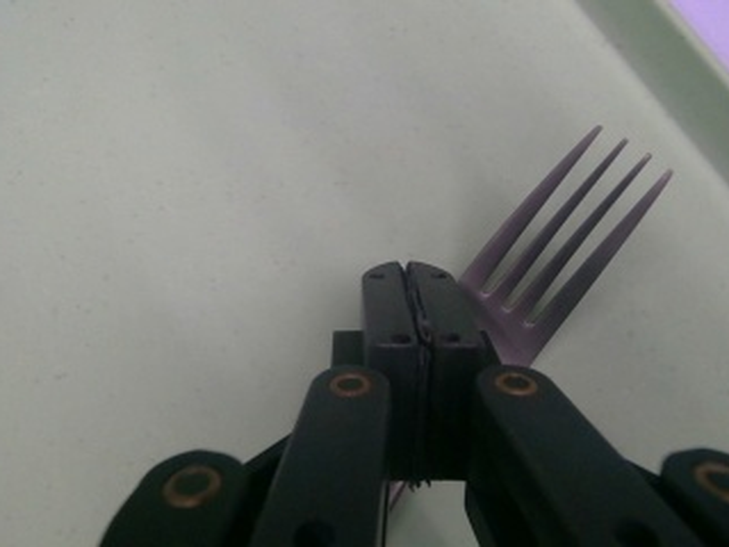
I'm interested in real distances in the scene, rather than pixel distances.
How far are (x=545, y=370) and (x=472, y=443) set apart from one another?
0.039 meters

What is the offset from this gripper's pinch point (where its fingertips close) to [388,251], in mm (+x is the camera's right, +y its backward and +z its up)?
(-2, -5, 12)

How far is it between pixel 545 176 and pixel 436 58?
0.041 m

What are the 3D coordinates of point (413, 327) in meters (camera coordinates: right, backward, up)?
(0.008, -0.080, -0.009)

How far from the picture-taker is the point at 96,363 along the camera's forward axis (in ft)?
0.364

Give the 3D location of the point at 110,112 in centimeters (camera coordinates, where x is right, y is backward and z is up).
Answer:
(-6.3, -12.2, 4.0)

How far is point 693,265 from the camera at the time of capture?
11.7cm

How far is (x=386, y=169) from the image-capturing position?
121mm

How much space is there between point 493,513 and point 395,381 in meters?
0.023

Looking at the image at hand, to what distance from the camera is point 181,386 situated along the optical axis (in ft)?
0.363

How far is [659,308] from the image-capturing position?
4.54 inches

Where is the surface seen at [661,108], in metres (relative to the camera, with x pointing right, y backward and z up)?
(0.074, -0.122, 0.041)

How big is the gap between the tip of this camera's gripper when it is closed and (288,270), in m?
0.027

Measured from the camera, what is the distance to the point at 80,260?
0.377 feet

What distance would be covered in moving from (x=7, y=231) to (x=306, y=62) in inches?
3.25

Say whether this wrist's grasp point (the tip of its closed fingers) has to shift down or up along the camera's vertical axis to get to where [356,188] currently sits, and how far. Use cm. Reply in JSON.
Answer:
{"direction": "up", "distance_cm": 2.7}

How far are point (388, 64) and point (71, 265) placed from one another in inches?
3.58

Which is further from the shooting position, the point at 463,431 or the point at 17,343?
the point at 17,343

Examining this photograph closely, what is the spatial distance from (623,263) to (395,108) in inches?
2.61

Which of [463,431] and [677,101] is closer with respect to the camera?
[463,431]

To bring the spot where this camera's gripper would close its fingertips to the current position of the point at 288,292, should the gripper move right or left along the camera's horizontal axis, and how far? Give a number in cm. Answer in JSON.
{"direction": "left", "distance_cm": 2.6}

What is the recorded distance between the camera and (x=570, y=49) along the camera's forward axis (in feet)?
0.415

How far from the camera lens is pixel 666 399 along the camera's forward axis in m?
0.112

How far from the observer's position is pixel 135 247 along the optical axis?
11.6 centimetres
